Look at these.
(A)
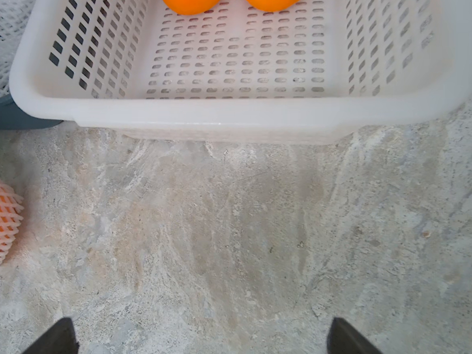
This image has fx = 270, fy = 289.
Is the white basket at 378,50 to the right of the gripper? Yep
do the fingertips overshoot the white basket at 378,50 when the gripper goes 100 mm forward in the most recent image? Nope
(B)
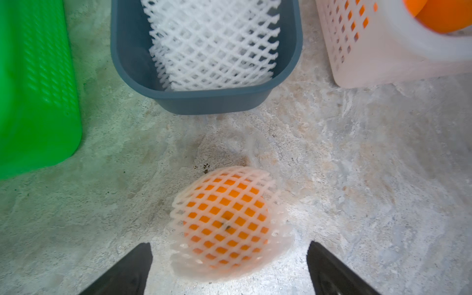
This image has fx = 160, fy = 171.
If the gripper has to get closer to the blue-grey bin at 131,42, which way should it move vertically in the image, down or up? up
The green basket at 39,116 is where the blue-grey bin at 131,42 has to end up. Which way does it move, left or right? left
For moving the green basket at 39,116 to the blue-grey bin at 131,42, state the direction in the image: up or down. up
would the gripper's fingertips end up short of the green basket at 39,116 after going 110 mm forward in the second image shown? Nope
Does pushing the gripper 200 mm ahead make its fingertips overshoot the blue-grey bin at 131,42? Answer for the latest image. Yep
